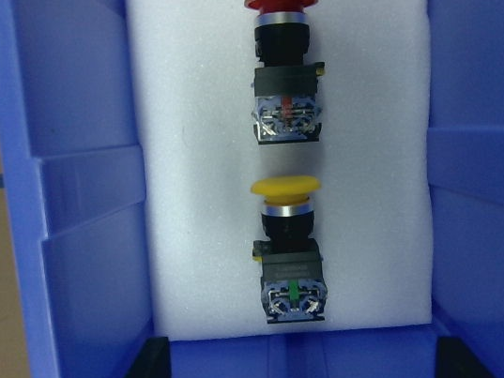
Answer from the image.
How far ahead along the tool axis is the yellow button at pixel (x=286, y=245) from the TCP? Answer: That'd be 7.9 cm.
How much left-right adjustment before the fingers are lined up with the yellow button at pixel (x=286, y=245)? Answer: Roughly 0.5 cm to the left for the yellow button at pixel (x=286, y=245).
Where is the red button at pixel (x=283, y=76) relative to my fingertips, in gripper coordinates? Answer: In the tool frame, the offset from the fingertips to the red button at pixel (x=283, y=76) is 0.7 cm to the left, 10.7 cm up and 7.4 cm forward.
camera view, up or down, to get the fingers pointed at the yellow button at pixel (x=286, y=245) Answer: Up, in the camera frame.
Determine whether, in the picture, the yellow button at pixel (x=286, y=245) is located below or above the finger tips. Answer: The yellow button at pixel (x=286, y=245) appears above the finger tips in the picture.
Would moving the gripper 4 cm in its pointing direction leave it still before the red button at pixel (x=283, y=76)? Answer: yes
